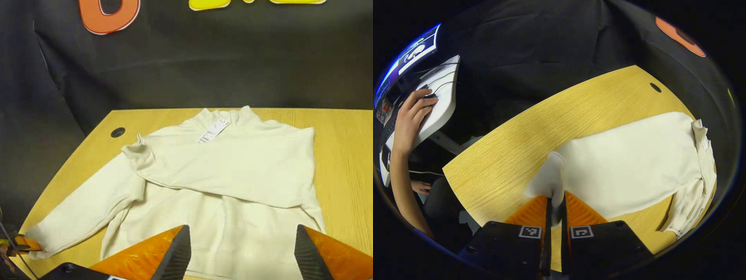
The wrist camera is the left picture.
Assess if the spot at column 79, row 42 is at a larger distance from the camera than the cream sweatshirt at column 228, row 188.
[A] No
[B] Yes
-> B
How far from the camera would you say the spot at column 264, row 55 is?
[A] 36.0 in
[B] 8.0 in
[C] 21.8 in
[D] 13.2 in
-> C
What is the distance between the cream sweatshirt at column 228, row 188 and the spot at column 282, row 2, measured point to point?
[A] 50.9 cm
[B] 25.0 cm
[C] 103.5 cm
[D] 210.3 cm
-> A
